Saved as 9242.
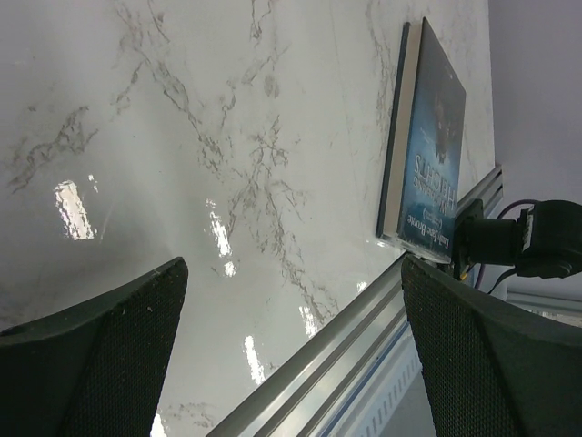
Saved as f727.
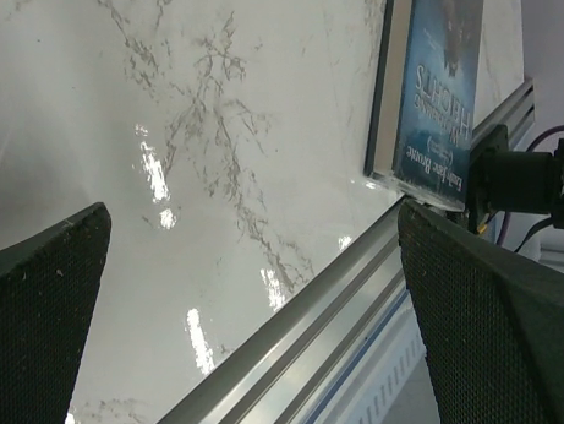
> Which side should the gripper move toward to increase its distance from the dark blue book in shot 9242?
left
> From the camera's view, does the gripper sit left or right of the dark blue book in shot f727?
left
